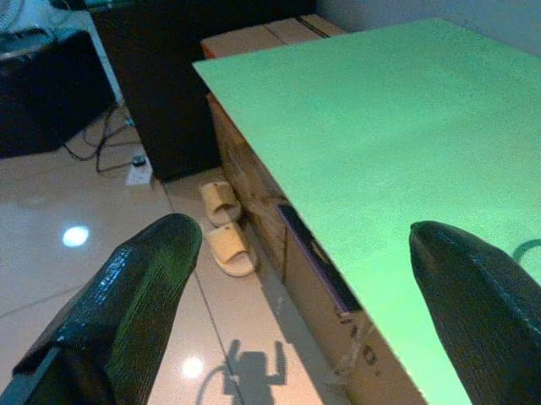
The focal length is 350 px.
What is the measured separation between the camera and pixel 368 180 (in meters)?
0.325

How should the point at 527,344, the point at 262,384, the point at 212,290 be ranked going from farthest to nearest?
the point at 212,290 > the point at 262,384 > the point at 527,344

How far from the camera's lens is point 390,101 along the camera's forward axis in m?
0.425

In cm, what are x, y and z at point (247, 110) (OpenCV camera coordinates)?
(-3.3, -11.3, 41.1)

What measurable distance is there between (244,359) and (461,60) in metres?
0.711

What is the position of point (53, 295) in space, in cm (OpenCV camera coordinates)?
(-56.8, 23.3, 87.3)

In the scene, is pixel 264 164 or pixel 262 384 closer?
pixel 264 164

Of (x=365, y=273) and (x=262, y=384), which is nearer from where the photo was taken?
(x=365, y=273)

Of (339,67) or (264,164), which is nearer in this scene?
(264,164)

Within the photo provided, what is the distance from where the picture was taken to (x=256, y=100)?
1.395 feet

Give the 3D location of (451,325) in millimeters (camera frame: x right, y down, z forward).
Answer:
(41, 28, 79)

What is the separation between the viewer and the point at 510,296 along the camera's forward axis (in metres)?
0.063

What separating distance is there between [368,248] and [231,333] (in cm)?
62.5

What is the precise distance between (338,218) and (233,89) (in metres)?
0.247

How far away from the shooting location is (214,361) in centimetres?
76.9

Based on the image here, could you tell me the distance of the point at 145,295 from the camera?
2.72 inches

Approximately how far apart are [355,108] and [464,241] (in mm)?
358

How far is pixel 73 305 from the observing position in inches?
2.48

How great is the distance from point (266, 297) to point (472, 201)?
0.641 metres

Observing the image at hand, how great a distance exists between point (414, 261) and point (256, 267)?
33.32 inches

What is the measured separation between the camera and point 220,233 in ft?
3.053

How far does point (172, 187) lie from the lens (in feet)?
3.677

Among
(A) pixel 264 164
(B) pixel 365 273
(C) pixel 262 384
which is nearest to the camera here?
(B) pixel 365 273
